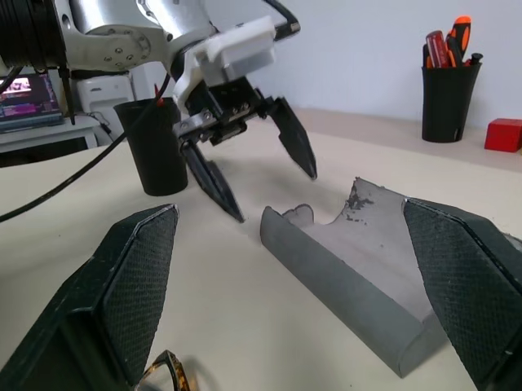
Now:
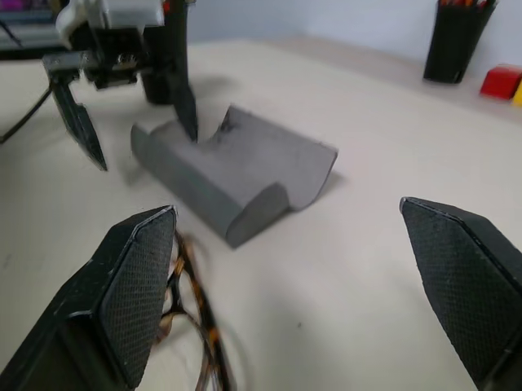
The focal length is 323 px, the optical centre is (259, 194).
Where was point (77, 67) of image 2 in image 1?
moved
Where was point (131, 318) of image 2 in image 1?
on the gripper
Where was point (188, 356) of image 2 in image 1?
out of view
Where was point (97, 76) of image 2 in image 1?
moved
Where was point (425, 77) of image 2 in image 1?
[424, 138]
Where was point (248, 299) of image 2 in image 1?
out of view
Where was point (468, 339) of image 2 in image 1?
on the gripper
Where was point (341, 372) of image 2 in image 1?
out of view
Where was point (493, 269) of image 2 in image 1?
on the gripper
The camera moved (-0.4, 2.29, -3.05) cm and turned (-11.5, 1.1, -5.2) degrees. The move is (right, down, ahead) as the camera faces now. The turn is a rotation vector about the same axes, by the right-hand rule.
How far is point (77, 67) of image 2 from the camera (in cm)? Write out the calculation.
Match in image 1: it moved, so can't triangulate
Depth by eye: about 24.1 cm
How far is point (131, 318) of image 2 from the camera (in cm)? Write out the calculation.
Match in image 1: it moves with the camera, so can't triangulate
Depth by eye: about 6.7 cm
